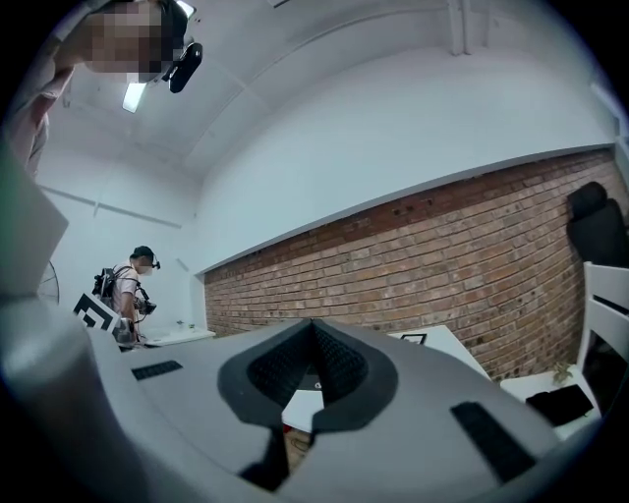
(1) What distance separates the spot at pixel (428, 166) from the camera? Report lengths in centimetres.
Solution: Approximately 56.1cm.
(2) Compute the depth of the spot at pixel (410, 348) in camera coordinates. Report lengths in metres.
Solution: Estimated at 0.061m.
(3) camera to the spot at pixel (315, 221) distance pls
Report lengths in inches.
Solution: 32.8in.
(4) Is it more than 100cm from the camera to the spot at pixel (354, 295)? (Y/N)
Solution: N.
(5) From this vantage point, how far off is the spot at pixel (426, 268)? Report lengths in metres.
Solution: 0.630m, roughly.
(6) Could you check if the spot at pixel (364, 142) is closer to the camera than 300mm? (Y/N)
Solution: N.
